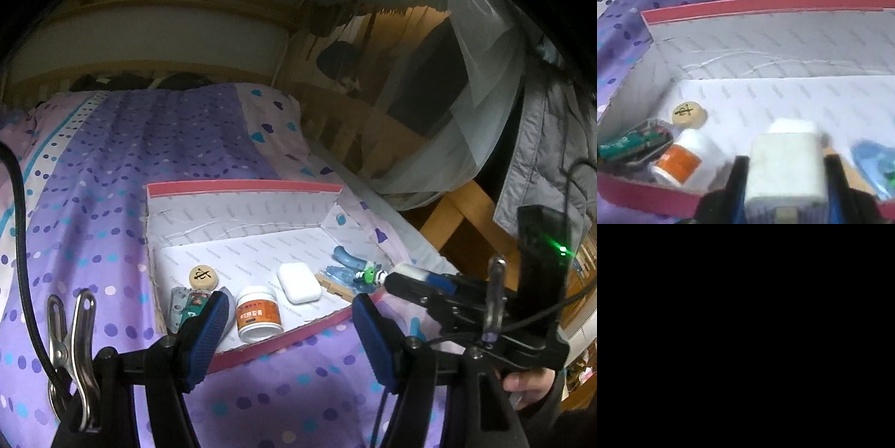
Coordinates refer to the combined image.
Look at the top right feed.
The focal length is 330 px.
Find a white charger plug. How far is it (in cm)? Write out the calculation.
Location: (787, 171)
Endpoints: (744, 195), (829, 195)
Span in pixels = 829 − 744 = 85 px
Real span ≈ 2.6 cm
Depth = focal length × real span ÷ span in pixels = 330 × 2.6 ÷ 85 = 10.1 cm
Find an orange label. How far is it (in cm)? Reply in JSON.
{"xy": [683, 158], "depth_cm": 21.7}
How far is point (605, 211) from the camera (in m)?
0.228
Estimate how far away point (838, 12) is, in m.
0.272
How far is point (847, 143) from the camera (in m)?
0.256
